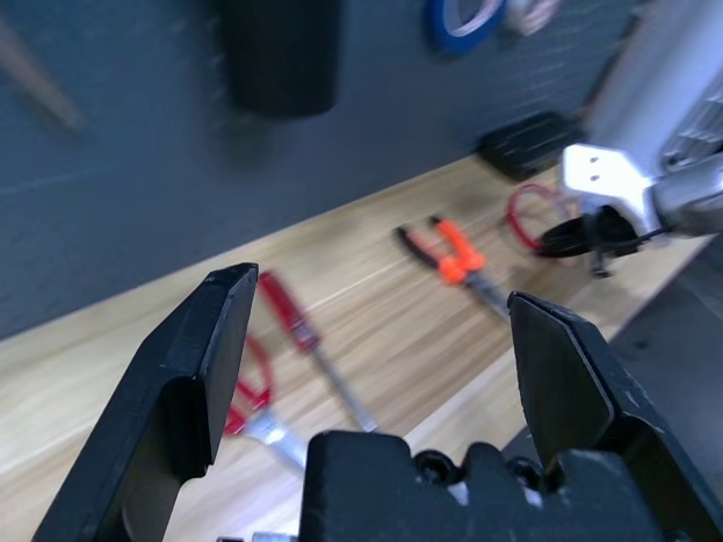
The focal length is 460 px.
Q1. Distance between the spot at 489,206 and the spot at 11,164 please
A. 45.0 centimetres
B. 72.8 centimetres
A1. A.

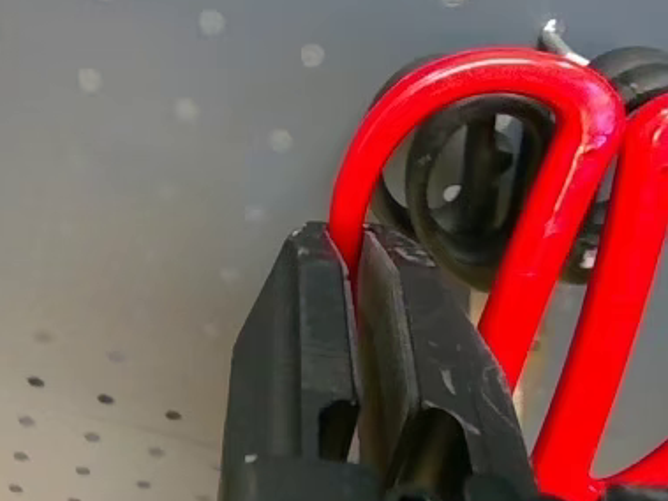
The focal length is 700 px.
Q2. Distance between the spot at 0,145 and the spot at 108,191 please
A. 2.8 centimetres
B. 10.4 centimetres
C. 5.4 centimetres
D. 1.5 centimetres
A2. A.

